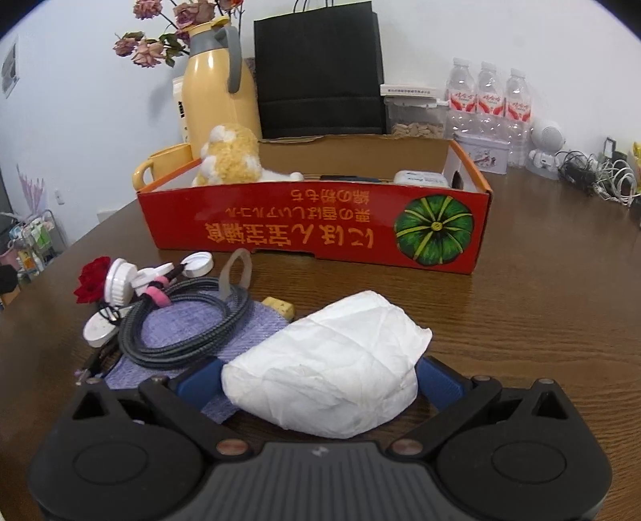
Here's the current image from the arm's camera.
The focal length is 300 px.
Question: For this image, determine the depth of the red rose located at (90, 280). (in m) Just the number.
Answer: 0.213

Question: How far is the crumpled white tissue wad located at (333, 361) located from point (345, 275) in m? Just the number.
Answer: 0.125

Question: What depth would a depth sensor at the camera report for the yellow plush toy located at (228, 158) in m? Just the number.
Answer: 0.238

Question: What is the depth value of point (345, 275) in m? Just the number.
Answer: 0.233

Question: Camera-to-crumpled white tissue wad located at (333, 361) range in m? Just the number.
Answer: 0.115

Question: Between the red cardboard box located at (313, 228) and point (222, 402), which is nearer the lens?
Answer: point (222, 402)

